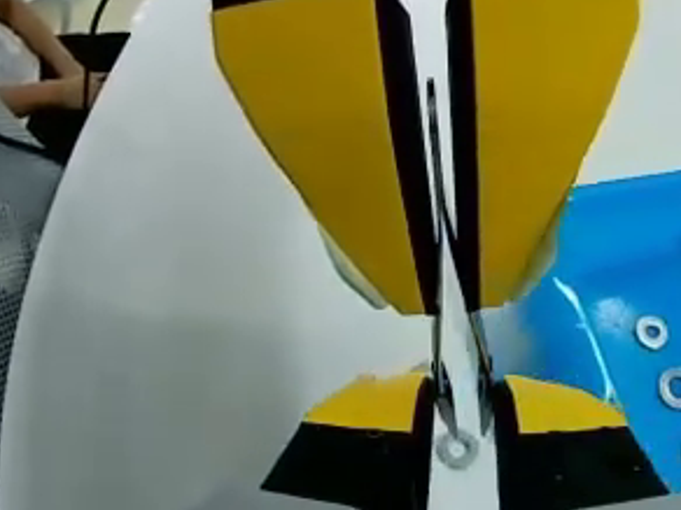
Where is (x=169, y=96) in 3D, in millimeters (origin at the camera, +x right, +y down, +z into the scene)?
(-125, -103, 320)

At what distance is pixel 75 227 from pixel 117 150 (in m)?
0.062

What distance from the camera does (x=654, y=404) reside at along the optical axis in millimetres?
164

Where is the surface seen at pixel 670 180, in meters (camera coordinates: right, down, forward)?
(0.133, -0.027, 0.167)

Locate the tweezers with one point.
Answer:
(441, 285)

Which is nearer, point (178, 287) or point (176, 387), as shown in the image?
point (176, 387)

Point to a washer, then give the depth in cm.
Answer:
(455,450), 17.2 cm

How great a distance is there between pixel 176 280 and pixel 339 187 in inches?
7.48

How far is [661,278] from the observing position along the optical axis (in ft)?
0.641

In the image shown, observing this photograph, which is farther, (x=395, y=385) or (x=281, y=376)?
(x=281, y=376)

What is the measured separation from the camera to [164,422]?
19.1 centimetres

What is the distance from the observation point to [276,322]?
0.214 m

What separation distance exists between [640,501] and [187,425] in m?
0.173

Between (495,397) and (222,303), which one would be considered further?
(222,303)

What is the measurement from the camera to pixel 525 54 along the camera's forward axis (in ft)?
0.159

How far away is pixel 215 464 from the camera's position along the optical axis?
0.180 meters

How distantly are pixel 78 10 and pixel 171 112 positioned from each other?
2.560 metres

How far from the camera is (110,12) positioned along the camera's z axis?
6.800 feet

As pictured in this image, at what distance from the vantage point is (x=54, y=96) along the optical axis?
2.233 ft
